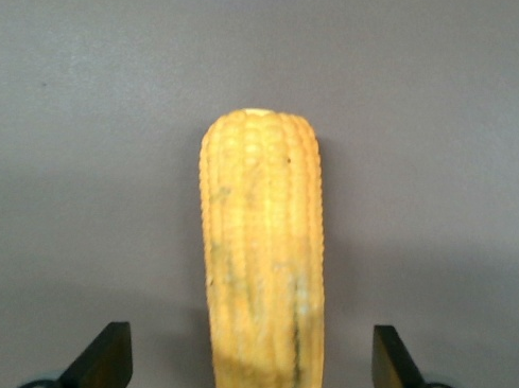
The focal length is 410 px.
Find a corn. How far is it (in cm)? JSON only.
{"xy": [260, 159], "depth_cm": 14.9}
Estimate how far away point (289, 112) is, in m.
0.19
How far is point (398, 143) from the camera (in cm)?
19.3
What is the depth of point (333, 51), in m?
0.19
